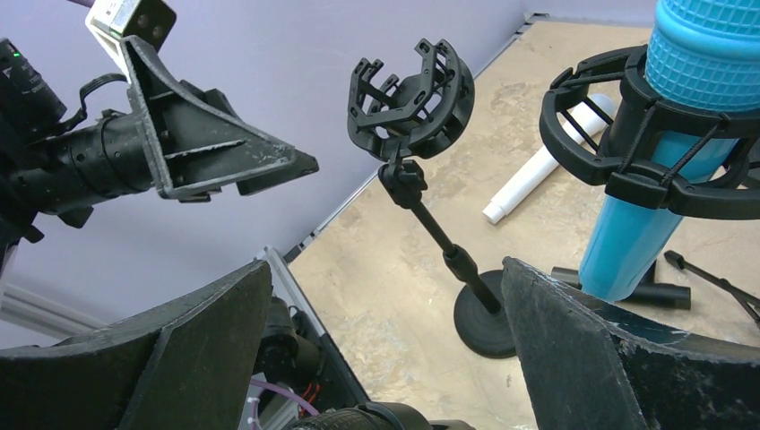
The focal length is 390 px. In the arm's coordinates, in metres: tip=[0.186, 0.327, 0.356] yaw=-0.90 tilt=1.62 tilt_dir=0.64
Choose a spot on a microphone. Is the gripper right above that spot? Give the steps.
Microphone: at (703, 51)
Going straight down, the gripper lands: below the picture
Error right in the picture ~ 0.120 m
Error up in the picture ~ 0.023 m
Picture right, in the arm's axes = (cos(yaw), sin(yaw)) = (cos(-0.90), sin(-0.90)) = (0.622, -0.783)
Picture up, in the arm's axes = (-sin(yaw), cos(yaw)) = (0.783, 0.622)
Move = error right * picture right + error up * picture up = 0.120 * (0.622, -0.783) + 0.023 * (0.783, 0.622) = (0.093, -0.080) m
Goal = tip + move = (0.186, 0.327) + (0.093, -0.080) = (0.279, 0.247) m
Distance to move = sqrt(0.093**2 + (-0.080)**2) = 0.123 m
Lined up (within 0.02 m)? 0.123 >= 0.02, so no
